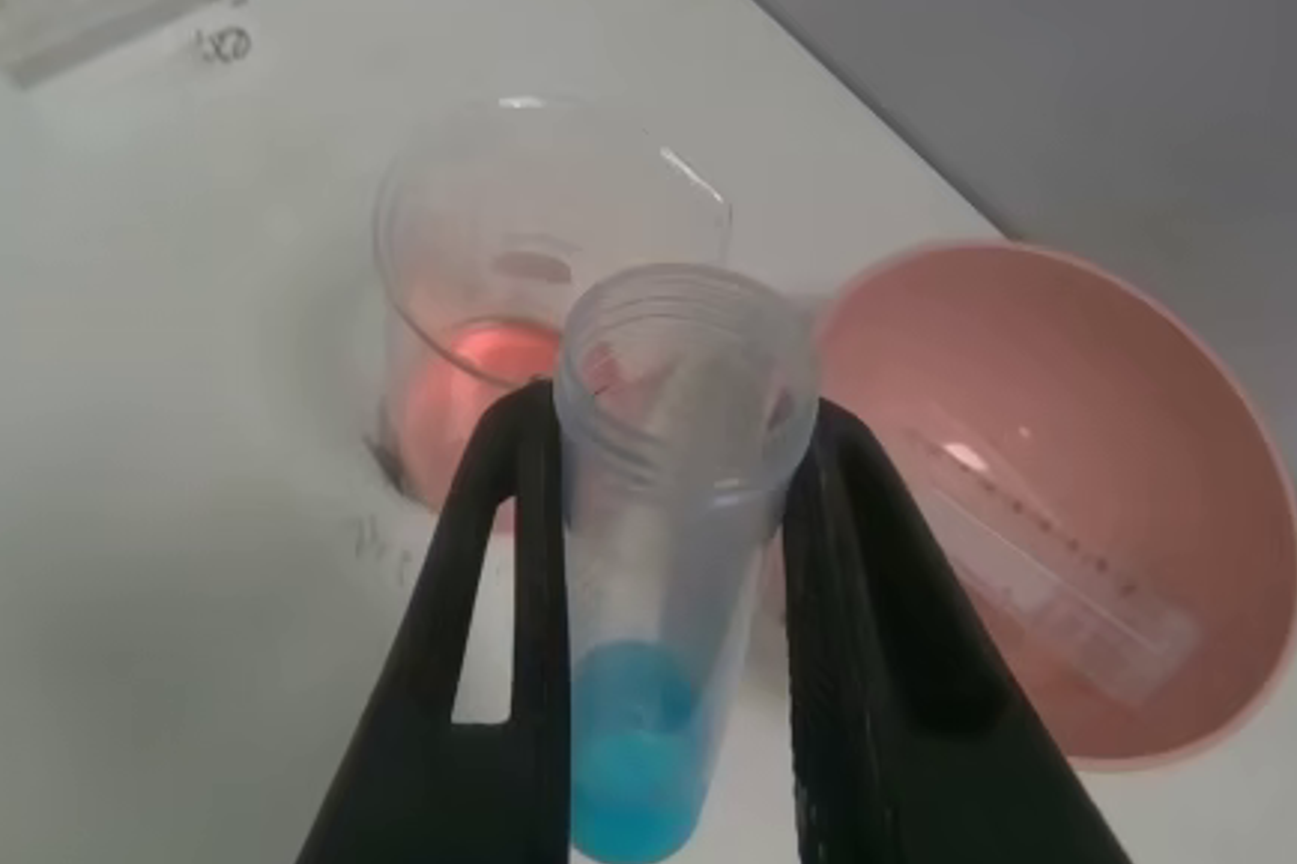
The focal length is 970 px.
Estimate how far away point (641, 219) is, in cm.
35.5
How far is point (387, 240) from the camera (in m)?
0.328
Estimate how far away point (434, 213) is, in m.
0.338
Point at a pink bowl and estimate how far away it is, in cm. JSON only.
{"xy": [1002, 354], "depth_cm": 30.6}
